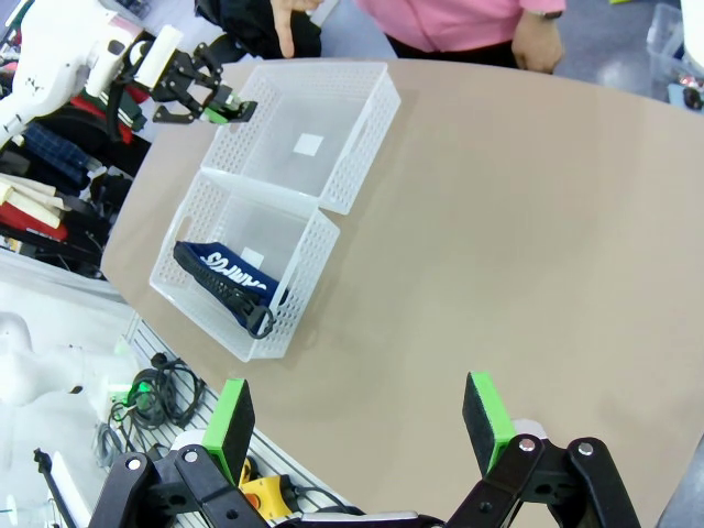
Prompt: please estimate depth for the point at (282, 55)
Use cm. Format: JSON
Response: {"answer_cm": 193.6}

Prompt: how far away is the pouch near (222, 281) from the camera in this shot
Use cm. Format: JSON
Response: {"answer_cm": 50.2}

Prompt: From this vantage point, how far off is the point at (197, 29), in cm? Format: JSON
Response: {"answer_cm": 312.9}

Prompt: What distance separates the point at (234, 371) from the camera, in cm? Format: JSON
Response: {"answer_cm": 57.1}

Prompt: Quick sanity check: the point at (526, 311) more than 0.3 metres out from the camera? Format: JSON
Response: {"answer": true}

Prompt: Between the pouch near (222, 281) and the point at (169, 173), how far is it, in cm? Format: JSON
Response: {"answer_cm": 47.7}

